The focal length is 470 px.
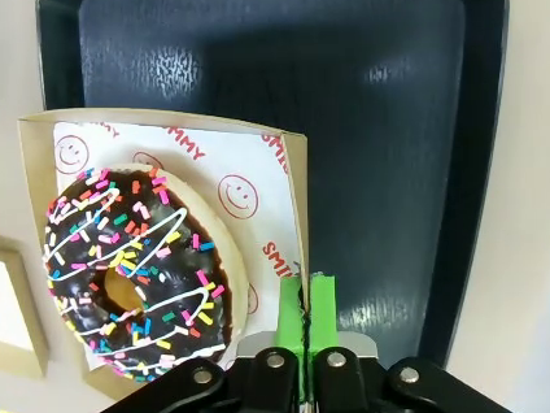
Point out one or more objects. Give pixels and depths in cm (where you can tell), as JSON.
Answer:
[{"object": "sprinkled donut", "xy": [135, 272]}, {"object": "held box", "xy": [296, 195]}, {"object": "black tray", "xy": [337, 52], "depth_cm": 27.2}]

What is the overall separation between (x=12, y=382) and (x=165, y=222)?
0.471 meters

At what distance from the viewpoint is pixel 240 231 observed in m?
0.166

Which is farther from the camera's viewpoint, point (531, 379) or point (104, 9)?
point (531, 379)

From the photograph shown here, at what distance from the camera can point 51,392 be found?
468 millimetres

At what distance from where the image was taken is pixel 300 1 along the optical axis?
262 millimetres

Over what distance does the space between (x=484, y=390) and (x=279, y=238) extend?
13.11 inches

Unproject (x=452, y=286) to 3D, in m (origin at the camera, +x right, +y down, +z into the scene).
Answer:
(0.124, 0.057, 0.312)

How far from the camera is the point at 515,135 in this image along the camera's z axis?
0.923ft

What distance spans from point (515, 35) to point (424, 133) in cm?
8.7

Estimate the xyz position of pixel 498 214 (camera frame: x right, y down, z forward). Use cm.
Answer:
(15.8, 0.7, 30.7)

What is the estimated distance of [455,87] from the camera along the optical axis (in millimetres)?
270

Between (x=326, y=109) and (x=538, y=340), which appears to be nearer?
(x=326, y=109)

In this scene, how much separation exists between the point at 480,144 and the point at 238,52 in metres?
0.159

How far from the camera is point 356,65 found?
0.897ft

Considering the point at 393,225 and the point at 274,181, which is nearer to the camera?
the point at 274,181

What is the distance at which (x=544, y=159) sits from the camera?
285 mm

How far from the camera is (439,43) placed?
260 mm
